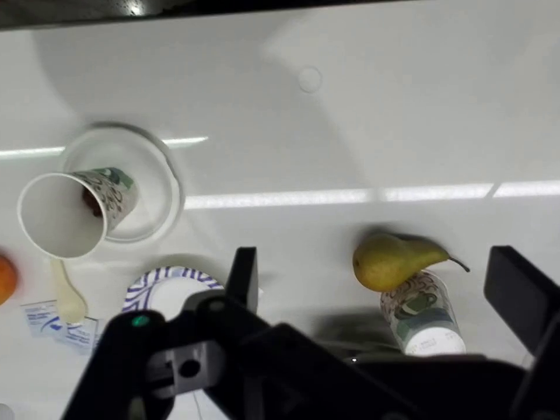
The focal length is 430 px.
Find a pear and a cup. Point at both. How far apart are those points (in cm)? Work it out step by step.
Pear: pixel (390, 257), depth ≈ 46.8 cm
Cup: pixel (416, 305), depth ≈ 46.5 cm
Difference in the image plane ≈ 5.8 cm
Depth difference = 46.8 - 46.5 = 0.3 cm
Distance = √(difference in the image plane² + depth difference²) = √(5.8² + 0.3²) = 5.8 cm
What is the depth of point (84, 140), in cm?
50.3
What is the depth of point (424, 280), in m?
0.51
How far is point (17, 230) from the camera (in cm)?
55.2
